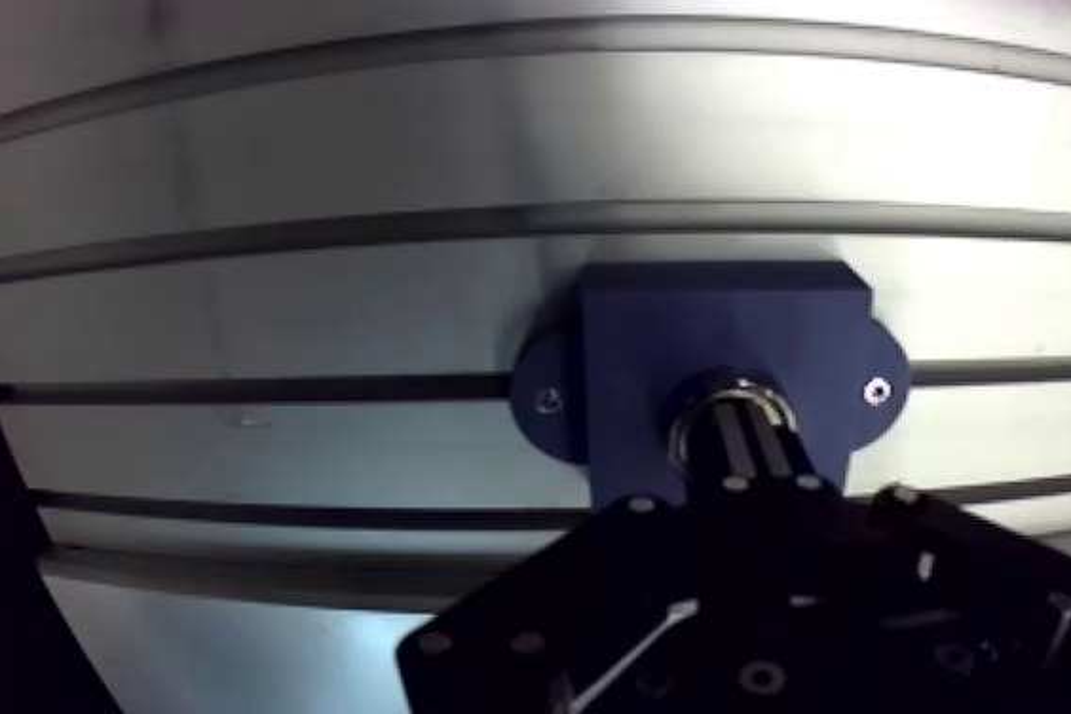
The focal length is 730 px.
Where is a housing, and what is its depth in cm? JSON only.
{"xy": [720, 323], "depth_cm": 18.4}
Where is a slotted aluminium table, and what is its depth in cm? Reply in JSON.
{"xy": [566, 150], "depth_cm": 18.6}
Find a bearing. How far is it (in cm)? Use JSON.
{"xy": [726, 386], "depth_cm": 18.5}
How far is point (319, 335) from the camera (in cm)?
20.8
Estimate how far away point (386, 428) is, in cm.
22.2
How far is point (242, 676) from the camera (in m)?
0.259
